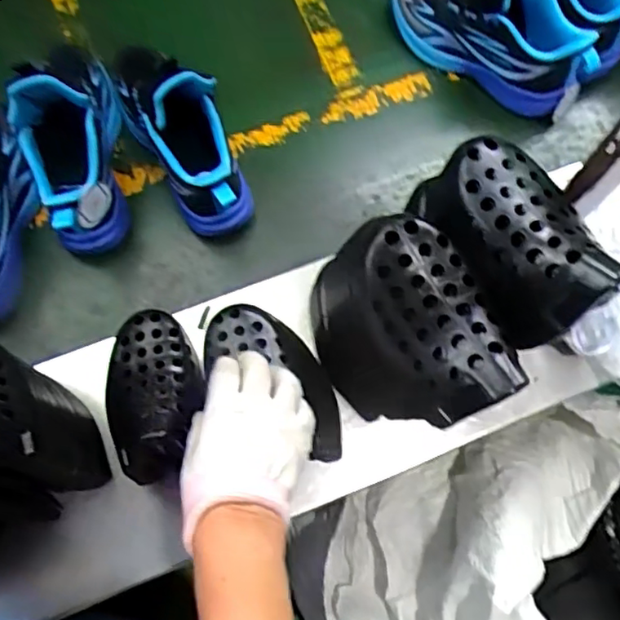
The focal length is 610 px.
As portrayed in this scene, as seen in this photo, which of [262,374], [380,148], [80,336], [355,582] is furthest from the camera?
[355,582]

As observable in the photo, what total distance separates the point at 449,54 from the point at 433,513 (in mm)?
618

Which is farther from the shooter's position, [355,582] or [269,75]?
[269,75]

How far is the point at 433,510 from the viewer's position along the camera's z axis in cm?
86.5

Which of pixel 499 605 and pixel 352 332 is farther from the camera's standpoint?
pixel 499 605

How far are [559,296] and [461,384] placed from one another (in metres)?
0.090

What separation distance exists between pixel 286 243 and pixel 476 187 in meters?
0.332

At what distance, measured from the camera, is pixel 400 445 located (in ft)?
1.993

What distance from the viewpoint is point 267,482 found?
1.275ft

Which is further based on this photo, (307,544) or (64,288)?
(307,544)

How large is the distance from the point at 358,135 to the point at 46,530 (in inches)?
22.42

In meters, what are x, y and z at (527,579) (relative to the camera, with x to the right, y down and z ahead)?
(0.252, 0.312, 0.705)

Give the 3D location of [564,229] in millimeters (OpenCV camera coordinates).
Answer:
(177, -56, 423)

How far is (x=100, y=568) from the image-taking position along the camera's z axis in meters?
0.577

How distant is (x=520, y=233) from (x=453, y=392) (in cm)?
12.1

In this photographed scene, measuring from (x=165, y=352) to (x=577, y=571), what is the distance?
0.615 m

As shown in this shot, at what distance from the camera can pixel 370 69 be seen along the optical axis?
86.8 centimetres

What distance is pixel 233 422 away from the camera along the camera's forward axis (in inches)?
16.18

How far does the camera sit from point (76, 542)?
579 mm

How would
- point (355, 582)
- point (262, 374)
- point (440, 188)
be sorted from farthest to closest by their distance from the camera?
1. point (355, 582)
2. point (440, 188)
3. point (262, 374)

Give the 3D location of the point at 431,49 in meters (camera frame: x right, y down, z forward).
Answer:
(0.154, -0.330, 0.771)

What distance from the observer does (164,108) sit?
619 millimetres

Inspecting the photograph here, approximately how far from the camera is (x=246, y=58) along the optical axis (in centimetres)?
98.8
